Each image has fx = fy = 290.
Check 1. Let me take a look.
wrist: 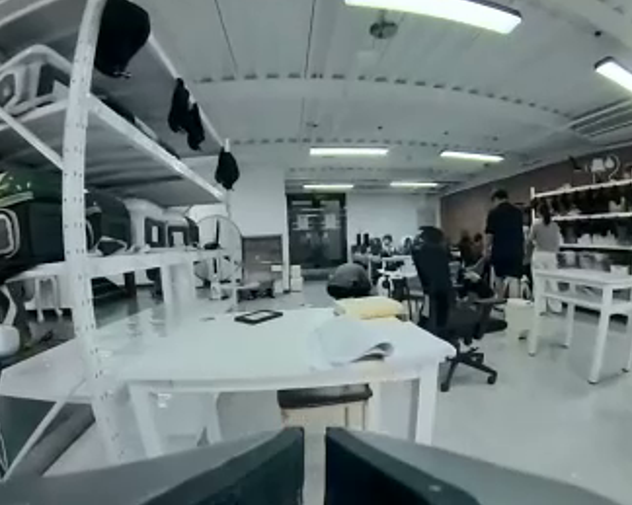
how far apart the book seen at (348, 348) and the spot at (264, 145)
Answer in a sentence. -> The vector from the book seen at (348, 348) to the spot at (264, 145) has a length of 4.78 metres.
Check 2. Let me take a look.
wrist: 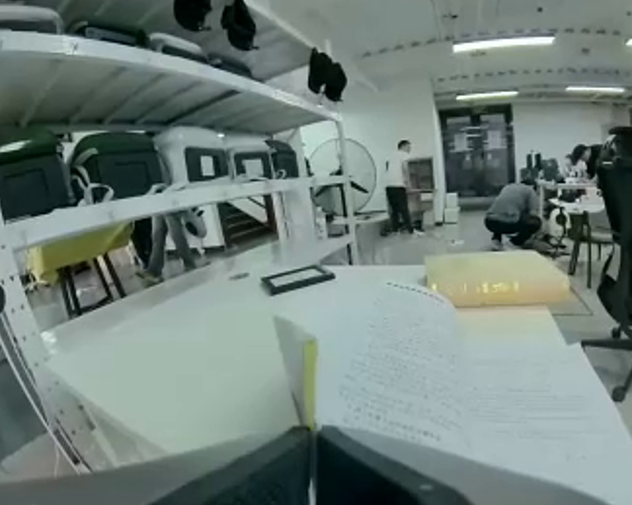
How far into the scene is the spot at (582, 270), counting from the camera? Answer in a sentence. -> The spot at (582, 270) appears at a camera distance of 2.17 metres.
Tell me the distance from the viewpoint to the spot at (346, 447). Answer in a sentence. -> The z-distance from the camera to the spot at (346, 447) is 0.08 metres.
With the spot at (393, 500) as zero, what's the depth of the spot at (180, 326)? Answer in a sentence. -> Compared with the spot at (393, 500), the spot at (180, 326) is farther from the lens by 0.45 metres.
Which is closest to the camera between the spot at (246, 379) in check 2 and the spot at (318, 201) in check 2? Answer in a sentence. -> Comparing the spot at (246, 379) in check 2 with the spot at (318, 201) in check 2, the nearer to the camera is the spot at (246, 379) in check 2.
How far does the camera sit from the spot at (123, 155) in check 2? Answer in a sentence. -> The estimated depth of the spot at (123, 155) in check 2 from the camera is 0.80 metres.
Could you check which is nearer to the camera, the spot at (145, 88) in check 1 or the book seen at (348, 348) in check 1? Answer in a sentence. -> Of the spot at (145, 88) in check 1 and the book seen at (348, 348) in check 1, nearest the camera position is the book seen at (348, 348) in check 1.
